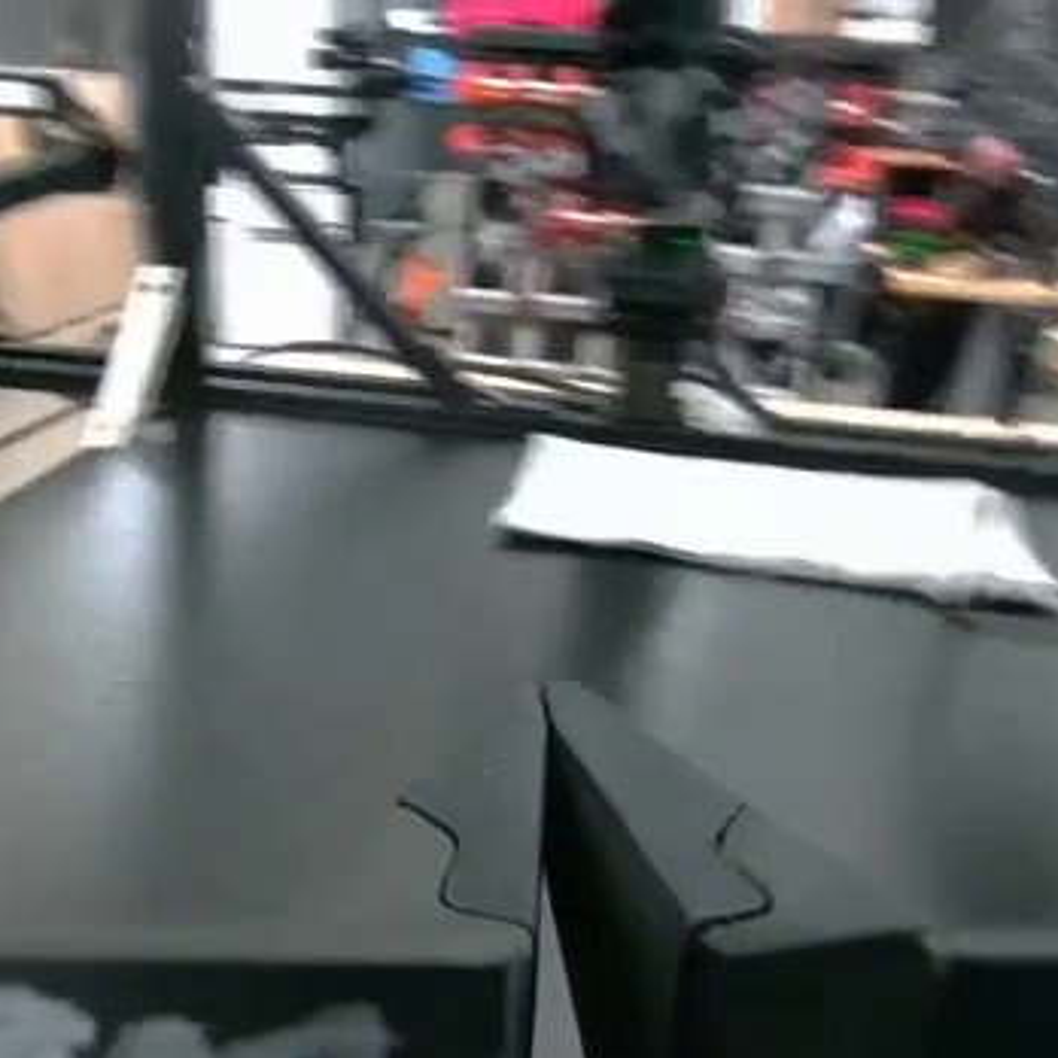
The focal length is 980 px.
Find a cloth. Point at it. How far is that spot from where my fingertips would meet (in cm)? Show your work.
Where the fingertips would meet: pixel (533, 719), depth ≈ 10.9 cm
Cloth: pixel (925, 536), depth ≈ 57.1 cm
Ahead = object depth - fingertip depth = 57.1 - 10.9 = 46.2 cm
Right of the fingertips ≈ 27.5 cm
Down from the fingertips ≈ -2.7 cm
Distance = √(ahead² + right² + down²) = √(46.2² + 27.5² + (-2.7)²) = 53.8 cm
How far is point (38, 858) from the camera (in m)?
0.321
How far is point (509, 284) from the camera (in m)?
2.374
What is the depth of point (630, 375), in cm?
71.1
